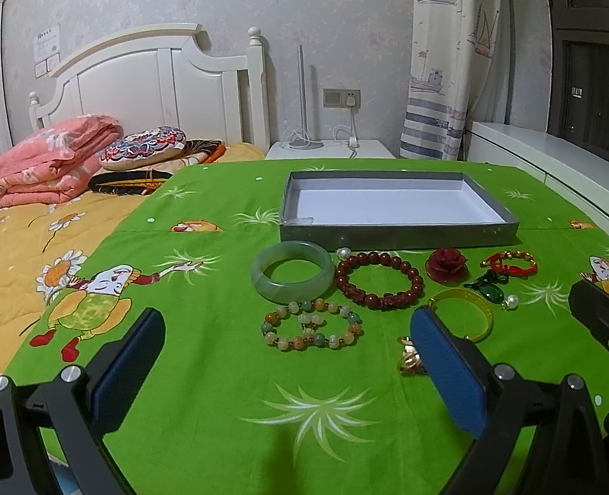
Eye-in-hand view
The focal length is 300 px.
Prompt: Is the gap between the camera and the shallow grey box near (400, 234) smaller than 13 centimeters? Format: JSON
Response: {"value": false}

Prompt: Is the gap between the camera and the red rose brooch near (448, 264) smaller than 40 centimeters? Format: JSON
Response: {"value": true}

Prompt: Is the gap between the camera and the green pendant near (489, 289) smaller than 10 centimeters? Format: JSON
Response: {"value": false}

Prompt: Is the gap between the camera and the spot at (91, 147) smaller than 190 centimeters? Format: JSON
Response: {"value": true}

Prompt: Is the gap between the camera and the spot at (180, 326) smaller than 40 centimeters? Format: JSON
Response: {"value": true}

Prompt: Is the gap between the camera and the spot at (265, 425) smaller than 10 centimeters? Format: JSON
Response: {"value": false}

